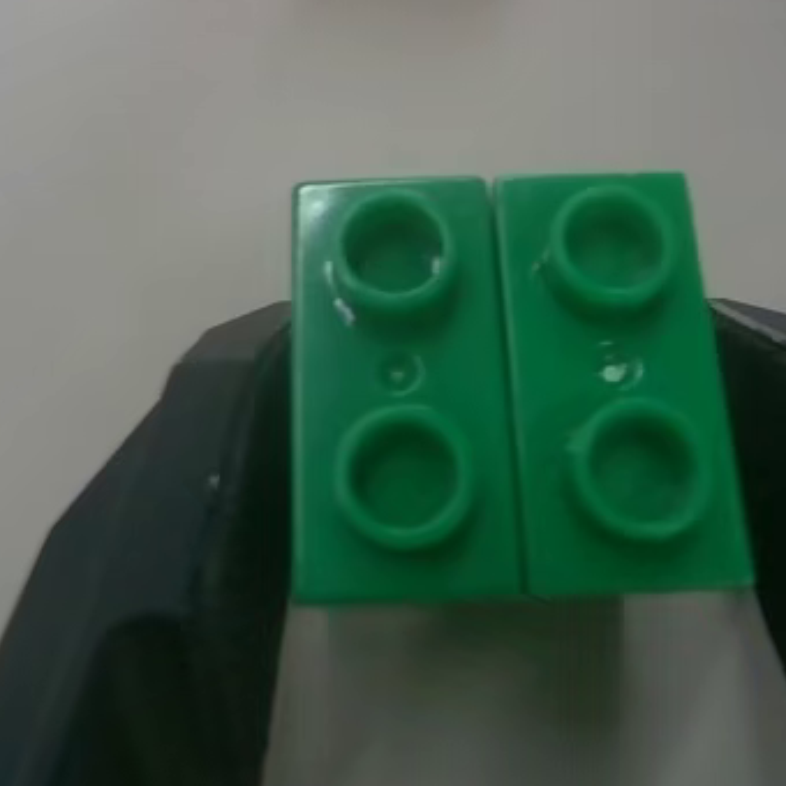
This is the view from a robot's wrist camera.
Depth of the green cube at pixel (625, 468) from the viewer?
7.4 cm.

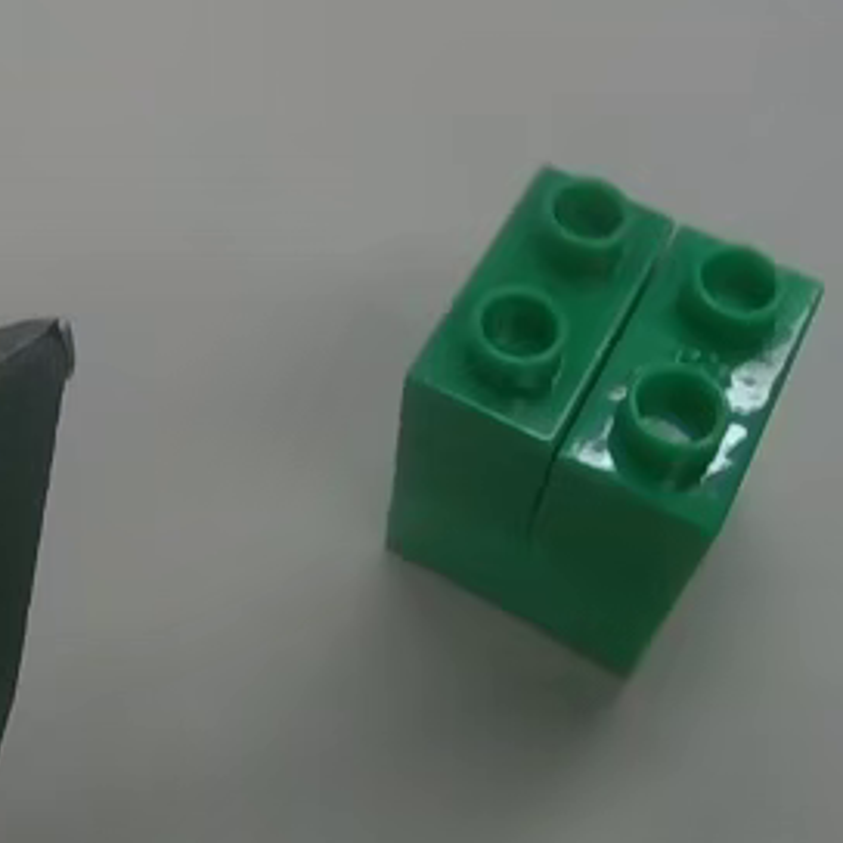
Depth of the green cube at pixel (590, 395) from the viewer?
11.9 cm.

